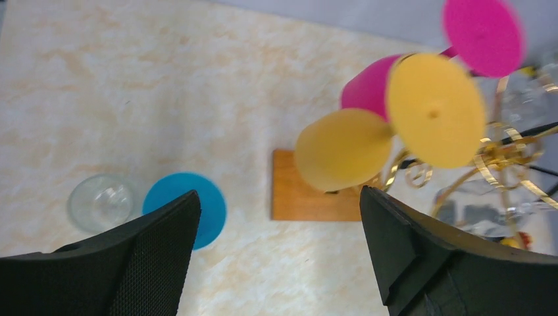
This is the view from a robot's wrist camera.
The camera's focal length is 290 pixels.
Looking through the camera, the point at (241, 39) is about 54cm away.
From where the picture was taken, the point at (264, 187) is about 49cm away.
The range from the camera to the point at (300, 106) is 54cm.
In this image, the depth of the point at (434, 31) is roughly 63cm.
